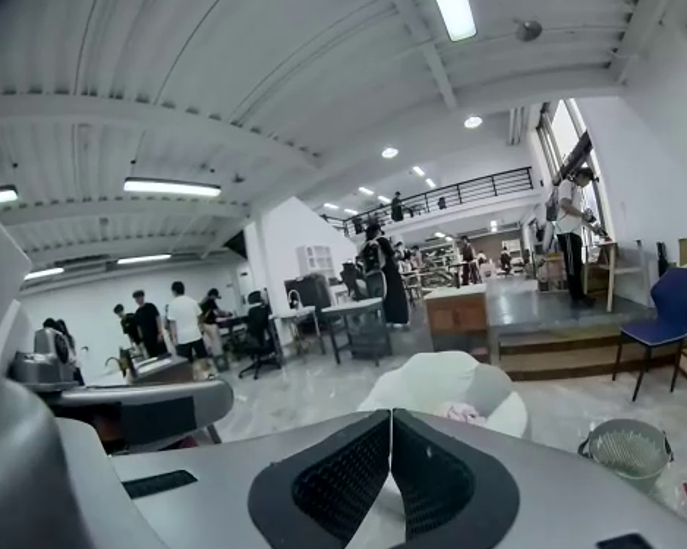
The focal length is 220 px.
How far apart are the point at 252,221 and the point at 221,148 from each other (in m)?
1.843

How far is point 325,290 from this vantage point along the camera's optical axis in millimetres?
4164

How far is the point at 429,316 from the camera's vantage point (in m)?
1.972

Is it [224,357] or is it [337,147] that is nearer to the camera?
[337,147]

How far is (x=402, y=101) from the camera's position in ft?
6.612

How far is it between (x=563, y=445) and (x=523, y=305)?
2.270 m

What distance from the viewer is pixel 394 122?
2257 mm

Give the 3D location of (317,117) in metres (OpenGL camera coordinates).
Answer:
(-0.337, 1.680, -2.202)

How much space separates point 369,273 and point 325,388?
5.000 ft

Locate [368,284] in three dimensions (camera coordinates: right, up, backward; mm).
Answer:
(326, -133, -2914)

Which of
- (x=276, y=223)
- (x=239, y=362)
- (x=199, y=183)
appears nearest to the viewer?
(x=199, y=183)

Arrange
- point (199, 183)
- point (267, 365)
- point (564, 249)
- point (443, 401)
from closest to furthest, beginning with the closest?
1. point (443, 401)
2. point (564, 249)
3. point (199, 183)
4. point (267, 365)

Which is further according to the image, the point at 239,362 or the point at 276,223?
the point at 276,223

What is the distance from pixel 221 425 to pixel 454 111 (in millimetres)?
3800

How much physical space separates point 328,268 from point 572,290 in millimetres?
5115

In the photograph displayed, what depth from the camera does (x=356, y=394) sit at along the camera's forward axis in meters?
1.859

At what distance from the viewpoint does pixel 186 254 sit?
5.119m

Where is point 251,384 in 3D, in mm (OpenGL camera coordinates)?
(-1259, -1388, -2657)

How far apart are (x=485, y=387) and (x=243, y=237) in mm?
5124

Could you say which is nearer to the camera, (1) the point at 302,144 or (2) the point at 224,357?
(1) the point at 302,144

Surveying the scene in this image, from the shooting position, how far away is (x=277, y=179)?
340.5cm

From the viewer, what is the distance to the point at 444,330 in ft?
6.240

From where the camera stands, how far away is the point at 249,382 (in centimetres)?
272.7
